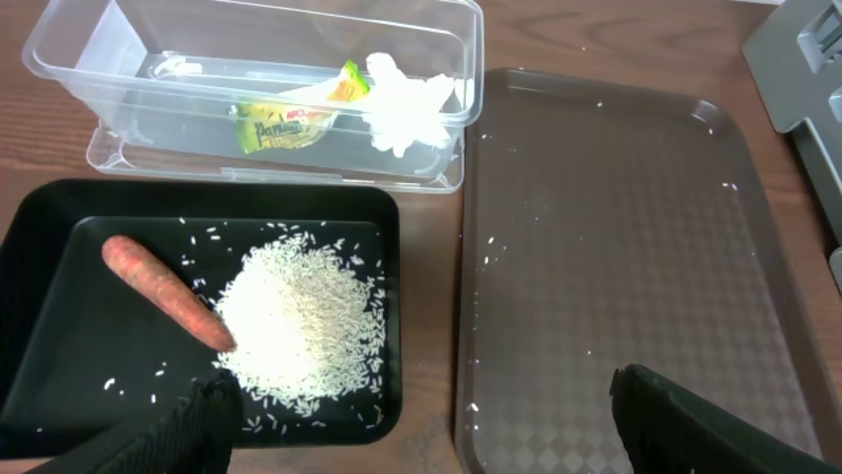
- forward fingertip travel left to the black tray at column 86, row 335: 6.7 inches
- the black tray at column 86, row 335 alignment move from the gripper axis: Left: 9.6 inches and down: 4.9 inches
